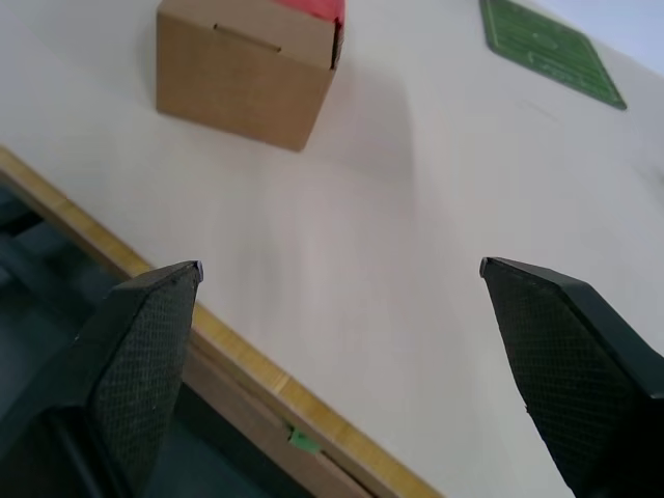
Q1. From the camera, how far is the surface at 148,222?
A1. 20.0cm.

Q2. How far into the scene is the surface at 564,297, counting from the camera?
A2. 7.1cm.

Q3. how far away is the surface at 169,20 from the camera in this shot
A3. 20.1cm.

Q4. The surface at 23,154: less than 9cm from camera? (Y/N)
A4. N.

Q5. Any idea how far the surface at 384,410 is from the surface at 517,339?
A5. 10.3cm.

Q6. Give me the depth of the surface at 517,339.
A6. 8.7cm.

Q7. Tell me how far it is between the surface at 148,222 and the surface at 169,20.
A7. 10.1cm.

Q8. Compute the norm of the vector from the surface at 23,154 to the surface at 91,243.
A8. 6.5cm.

